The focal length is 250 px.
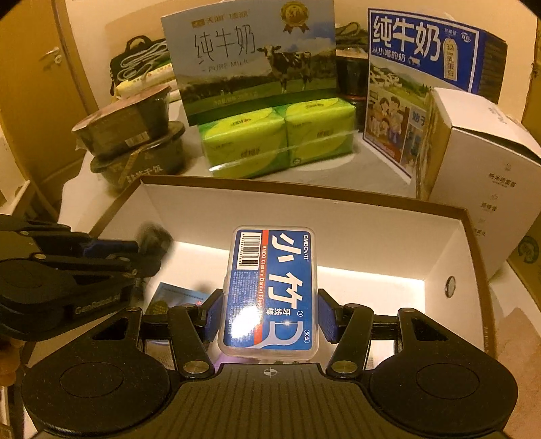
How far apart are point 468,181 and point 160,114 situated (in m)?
0.47

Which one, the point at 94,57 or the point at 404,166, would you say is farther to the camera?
the point at 94,57

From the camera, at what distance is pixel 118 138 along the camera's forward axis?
0.37 metres

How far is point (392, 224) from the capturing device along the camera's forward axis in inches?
8.22

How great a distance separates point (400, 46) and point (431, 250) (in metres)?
0.31

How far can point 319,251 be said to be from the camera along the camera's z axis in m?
0.27

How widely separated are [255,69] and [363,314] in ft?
1.30

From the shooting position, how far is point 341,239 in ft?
0.80

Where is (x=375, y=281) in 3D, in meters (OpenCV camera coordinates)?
(0.121, 0.054, 0.268)

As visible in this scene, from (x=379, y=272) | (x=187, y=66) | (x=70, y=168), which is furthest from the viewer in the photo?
(x=70, y=168)

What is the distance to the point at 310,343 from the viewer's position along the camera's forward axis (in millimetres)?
111

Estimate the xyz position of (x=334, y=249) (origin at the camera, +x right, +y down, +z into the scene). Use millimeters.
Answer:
(68, 16, 258)

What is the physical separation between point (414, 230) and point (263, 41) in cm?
34.5

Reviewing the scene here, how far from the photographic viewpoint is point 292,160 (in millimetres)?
418

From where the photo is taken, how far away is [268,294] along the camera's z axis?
125 millimetres

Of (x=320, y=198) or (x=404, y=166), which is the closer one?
(x=320, y=198)

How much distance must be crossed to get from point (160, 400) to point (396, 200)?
20.9 centimetres

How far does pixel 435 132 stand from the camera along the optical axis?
190 mm

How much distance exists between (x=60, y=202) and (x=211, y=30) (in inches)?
72.76

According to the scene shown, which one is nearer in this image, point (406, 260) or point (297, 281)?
point (297, 281)

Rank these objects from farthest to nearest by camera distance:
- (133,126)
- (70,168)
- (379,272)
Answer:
(70,168) → (133,126) → (379,272)

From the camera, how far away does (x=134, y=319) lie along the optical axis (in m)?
0.08

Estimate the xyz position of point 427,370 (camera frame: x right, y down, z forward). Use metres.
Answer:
(0.041, 0.036, 0.049)
